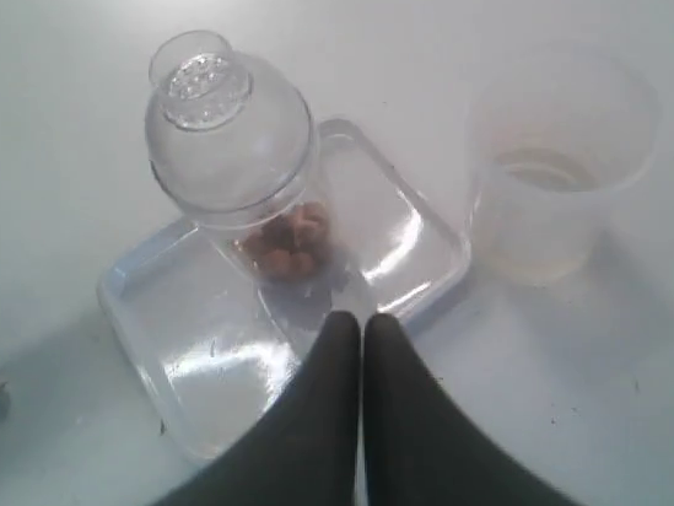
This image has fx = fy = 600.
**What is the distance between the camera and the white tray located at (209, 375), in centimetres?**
42.6 centimetres.

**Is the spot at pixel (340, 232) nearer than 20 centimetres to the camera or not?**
No.

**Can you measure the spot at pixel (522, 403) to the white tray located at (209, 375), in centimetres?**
20.8 centimetres.

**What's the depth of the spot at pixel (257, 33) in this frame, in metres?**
0.547 metres.

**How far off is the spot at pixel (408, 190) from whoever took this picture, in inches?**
17.9 inches.

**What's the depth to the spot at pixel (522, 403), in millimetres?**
388 millimetres.

